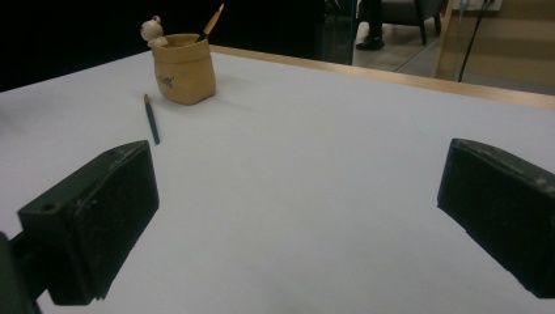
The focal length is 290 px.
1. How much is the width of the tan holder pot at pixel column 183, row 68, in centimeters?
Approximately 7.3 centimeters.
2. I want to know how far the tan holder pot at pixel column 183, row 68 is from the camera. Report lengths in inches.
14.2 inches.
